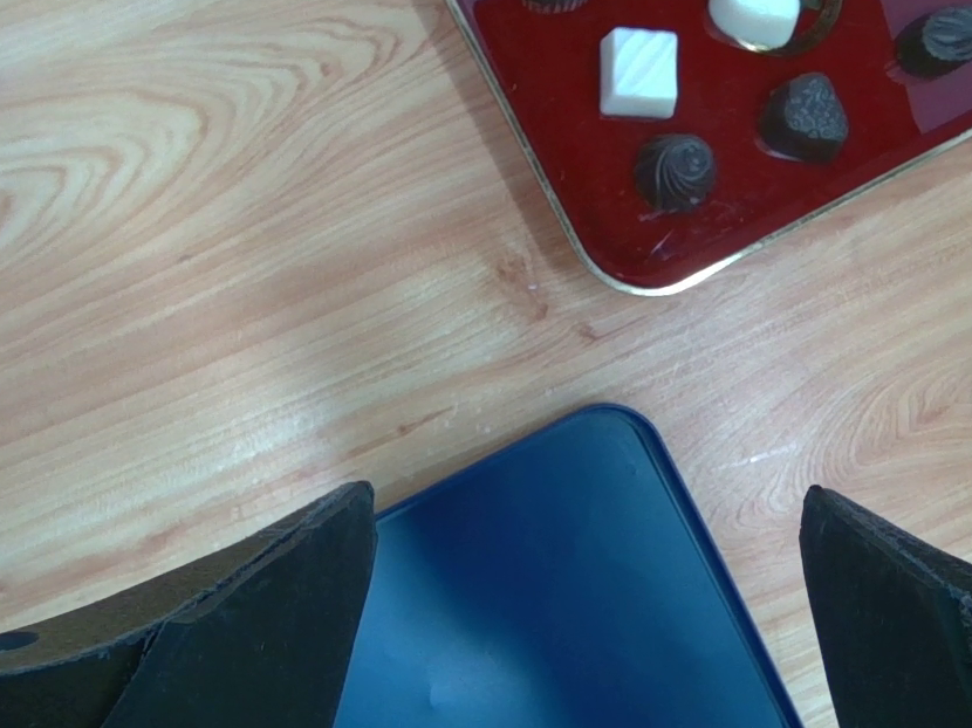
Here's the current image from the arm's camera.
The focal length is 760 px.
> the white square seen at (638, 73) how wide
About 1.1 in across.
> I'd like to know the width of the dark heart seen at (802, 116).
Something like 1.2 in.
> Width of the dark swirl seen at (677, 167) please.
That'd be about 1.2 in.
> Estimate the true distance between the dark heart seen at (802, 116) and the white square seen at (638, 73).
~2.5 in
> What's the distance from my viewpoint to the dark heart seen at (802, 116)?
10.9 in from the camera.
